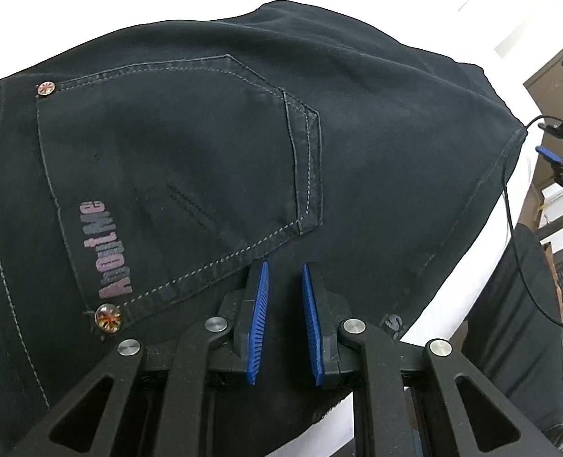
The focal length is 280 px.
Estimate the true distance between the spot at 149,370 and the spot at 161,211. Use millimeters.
75 mm
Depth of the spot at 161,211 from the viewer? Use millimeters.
119 mm
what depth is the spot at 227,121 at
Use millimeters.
147 mm
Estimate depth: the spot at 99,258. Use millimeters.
94 mm
